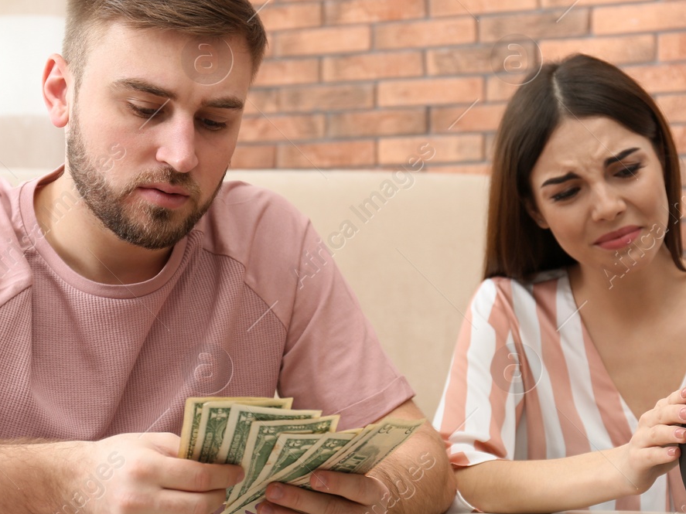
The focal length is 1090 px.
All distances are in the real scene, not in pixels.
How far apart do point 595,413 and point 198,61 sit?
0.99 m

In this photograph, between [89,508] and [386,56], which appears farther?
[386,56]

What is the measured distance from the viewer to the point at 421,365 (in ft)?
9.29

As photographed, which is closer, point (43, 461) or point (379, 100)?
point (43, 461)

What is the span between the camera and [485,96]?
3506mm

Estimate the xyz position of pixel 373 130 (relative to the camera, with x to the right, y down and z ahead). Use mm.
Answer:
(105, -431, 3705)

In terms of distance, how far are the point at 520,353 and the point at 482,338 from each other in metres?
0.10

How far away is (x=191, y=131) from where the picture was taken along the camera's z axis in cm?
152

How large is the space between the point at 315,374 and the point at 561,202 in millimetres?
602

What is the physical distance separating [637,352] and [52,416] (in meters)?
1.09

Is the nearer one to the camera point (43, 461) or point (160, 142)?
point (43, 461)

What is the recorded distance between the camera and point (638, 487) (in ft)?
5.00

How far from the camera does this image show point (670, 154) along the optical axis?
217 cm

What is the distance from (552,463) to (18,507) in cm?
82

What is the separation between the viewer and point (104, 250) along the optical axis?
5.36 feet

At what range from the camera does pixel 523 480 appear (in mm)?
1703

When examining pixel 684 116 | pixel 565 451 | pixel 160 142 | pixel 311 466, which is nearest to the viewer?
pixel 311 466

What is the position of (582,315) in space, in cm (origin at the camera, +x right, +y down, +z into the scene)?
(46, 11, 210)

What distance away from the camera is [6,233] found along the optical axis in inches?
62.5

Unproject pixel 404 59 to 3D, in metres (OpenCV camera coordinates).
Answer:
(0.21, -0.66, 3.65)

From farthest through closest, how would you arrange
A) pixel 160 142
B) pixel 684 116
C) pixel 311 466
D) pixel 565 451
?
pixel 684 116
pixel 565 451
pixel 160 142
pixel 311 466

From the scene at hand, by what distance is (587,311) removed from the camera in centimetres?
210

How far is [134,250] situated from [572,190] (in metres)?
0.83
